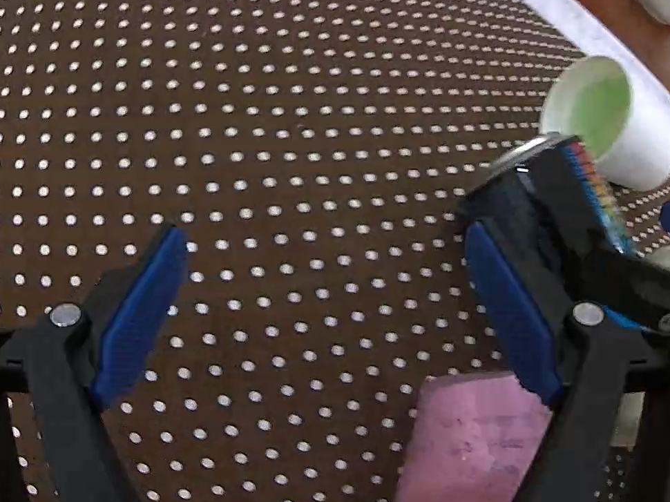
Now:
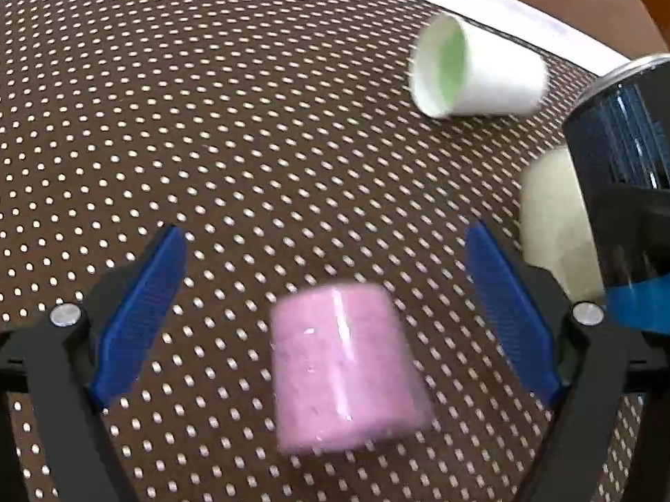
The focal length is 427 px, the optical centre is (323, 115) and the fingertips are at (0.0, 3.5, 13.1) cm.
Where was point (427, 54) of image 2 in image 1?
[569, 88]
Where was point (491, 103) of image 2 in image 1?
[620, 172]
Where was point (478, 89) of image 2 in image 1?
[618, 151]
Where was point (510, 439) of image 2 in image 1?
out of view
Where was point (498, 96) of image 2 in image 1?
[632, 166]
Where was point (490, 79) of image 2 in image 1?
[635, 145]
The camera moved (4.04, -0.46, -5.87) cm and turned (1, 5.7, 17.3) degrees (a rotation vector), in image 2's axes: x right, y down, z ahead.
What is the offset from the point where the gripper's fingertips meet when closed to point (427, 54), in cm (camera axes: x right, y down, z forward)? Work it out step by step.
In image 1: (569, 88)
Lens distortion: too large to triangulate
Depth ≈ 31.2 cm
Right of the camera ≈ 7.8 cm
Down from the camera ≈ -4.5 cm
From the fingertips = (right, down, depth) − fingertips = (7.8, -4.5, 31.2) − (0.0, 3.5, 13.1) = (7.8, -8.0, 18.1) cm
Between the fingers? no
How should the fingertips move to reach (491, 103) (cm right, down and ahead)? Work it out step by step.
In image 1: (620, 172)
Lens distortion: too large to triangulate
Depth ≈ 28.3 cm
Right of the camera ≈ 11.8 cm
Down from the camera ≈ -0.8 cm
From the fingertips = (right, down, depth) − fingertips = (11.8, -0.8, 28.3) − (0.0, 3.5, 13.1) = (11.8, -4.3, 15.2) cm
Between the fingers? no
